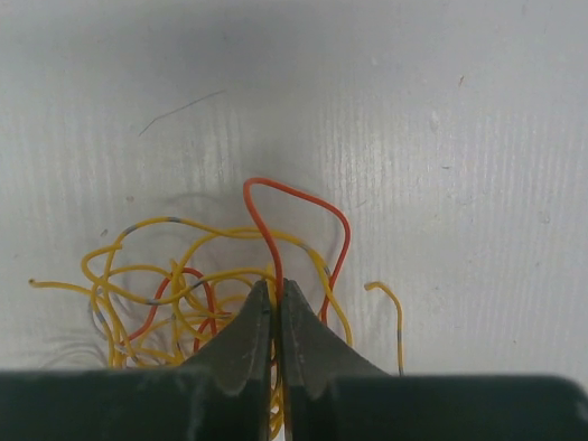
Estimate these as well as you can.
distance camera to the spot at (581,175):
16.4 centimeters.
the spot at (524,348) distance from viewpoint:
17.6 centimeters.
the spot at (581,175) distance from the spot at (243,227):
12.6 centimeters.
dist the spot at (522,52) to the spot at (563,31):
1.5 centimeters.
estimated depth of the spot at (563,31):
15.4 centimeters.
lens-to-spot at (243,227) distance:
16.2 centimeters.
